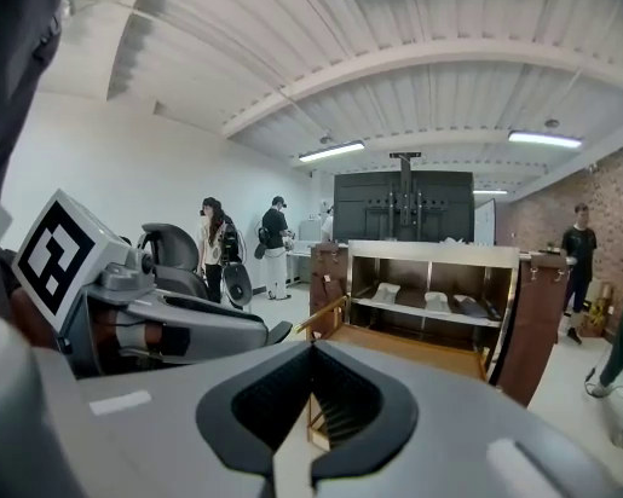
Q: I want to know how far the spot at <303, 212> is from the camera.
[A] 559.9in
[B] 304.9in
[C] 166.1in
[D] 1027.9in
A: C
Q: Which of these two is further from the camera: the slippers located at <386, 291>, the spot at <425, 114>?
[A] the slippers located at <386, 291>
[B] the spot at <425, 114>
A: B
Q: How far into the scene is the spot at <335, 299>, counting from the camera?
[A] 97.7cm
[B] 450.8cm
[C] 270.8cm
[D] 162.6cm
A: A
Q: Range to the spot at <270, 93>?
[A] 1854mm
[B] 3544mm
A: A
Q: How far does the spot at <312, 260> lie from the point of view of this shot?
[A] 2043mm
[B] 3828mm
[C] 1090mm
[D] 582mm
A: C
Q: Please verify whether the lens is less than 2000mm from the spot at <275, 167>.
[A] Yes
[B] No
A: B
